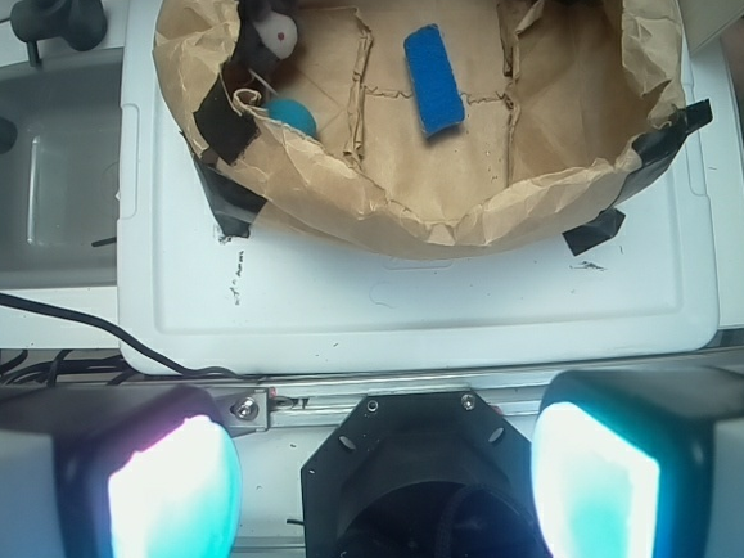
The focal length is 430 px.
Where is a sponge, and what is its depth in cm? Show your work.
Pixel: (434, 80)
Edge pixels: (419, 28), (446, 130)
Apparent size = √((446 - 419)² + (130 - 28)²) = 106 px
Physical size ≈ 7.3 cm
Distance = focal length × physical size / apparent size = 430 × 7.3 / 106 = 29.6 cm
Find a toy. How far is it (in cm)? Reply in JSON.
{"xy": [276, 27], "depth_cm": 25.2}
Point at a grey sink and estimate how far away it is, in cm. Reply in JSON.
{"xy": [43, 193], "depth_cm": 36.5}
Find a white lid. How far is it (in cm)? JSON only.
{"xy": [428, 301], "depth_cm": 28.4}
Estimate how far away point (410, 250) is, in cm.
17.8
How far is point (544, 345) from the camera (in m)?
0.28
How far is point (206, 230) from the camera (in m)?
0.29
